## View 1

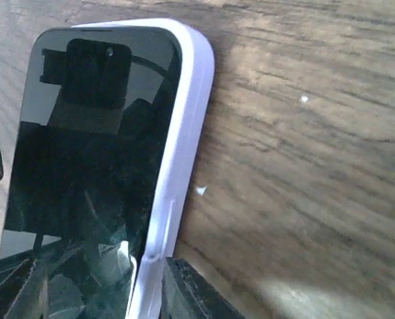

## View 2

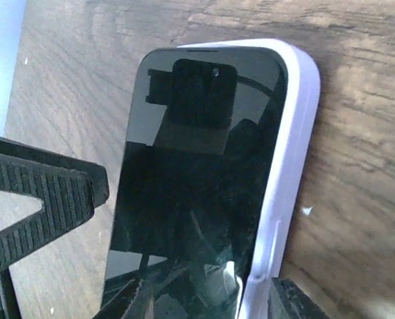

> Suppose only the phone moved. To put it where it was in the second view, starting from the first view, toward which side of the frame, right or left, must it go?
right
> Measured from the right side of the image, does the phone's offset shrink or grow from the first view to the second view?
shrink
